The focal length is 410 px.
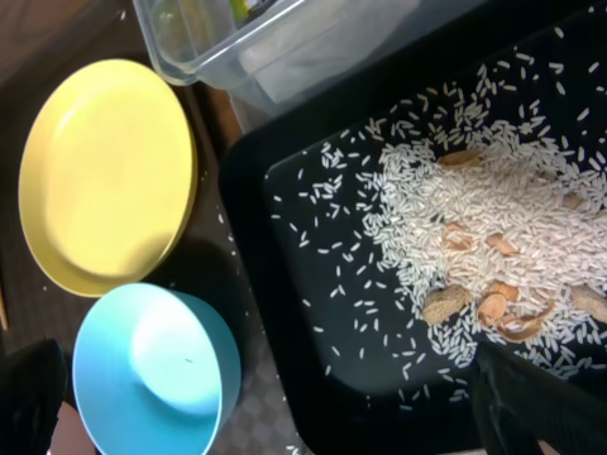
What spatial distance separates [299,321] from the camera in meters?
0.25

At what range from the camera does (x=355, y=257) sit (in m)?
0.25

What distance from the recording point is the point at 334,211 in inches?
9.95

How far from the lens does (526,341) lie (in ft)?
0.70

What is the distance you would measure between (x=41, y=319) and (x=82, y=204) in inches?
4.44

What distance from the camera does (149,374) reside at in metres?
0.29

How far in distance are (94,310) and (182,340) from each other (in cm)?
6.4

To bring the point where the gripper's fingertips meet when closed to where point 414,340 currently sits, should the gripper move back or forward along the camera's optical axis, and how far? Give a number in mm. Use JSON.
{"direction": "forward", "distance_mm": 139}

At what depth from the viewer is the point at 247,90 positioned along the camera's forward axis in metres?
0.23

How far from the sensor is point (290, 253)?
0.26m

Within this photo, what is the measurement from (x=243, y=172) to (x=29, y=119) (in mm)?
251

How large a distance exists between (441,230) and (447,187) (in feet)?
0.08

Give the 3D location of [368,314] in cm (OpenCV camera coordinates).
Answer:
(3.7, 5.0, 24.3)

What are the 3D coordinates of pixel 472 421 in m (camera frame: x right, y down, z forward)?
(0.084, 0.097, 0.213)

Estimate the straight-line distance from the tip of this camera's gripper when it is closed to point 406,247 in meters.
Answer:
0.16

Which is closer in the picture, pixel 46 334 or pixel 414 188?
pixel 414 188

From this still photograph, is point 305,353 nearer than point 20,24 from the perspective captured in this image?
Yes

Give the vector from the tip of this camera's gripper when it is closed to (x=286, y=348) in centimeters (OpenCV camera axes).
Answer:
(0.0, 3.5, 14.2)

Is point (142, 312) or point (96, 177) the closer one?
point (142, 312)

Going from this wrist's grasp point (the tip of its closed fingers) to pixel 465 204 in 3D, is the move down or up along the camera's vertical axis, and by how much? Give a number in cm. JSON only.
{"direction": "up", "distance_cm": 4.7}

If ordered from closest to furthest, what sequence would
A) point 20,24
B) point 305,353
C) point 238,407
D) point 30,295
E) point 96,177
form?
point 305,353 < point 238,407 < point 96,177 < point 30,295 < point 20,24

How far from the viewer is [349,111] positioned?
24.0cm

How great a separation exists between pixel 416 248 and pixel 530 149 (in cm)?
7.4

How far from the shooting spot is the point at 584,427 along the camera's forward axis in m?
0.07

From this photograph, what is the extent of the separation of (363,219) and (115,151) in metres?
0.20

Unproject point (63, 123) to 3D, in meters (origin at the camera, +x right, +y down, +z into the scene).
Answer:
(-0.205, -0.089, 0.331)

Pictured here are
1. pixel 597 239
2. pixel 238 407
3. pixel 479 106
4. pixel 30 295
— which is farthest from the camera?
pixel 30 295
